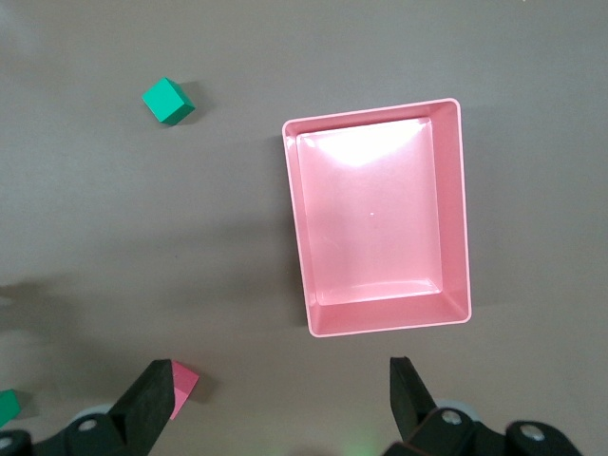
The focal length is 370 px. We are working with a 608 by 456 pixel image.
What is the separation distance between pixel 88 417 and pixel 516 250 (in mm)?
660

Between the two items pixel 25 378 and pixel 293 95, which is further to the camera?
pixel 25 378

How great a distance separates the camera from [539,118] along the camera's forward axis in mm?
576

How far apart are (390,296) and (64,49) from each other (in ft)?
2.245

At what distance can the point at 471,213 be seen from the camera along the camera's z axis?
0.609m

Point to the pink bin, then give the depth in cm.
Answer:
[455, 210], 54.2 cm

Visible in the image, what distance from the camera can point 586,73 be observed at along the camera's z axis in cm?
56.1

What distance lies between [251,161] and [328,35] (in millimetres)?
232

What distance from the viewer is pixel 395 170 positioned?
602mm

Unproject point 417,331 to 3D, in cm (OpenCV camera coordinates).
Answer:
(19.8, 18.1, 65.3)

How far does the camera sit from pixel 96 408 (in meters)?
0.719

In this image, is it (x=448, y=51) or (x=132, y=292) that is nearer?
(x=448, y=51)

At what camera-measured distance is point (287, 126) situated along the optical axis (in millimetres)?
509

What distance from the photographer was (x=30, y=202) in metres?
0.647

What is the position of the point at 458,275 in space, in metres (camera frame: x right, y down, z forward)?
(0.233, 0.071, 0.562)

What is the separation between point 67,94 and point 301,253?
476mm

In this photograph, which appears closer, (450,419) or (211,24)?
(450,419)

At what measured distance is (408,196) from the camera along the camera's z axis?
60.9 centimetres
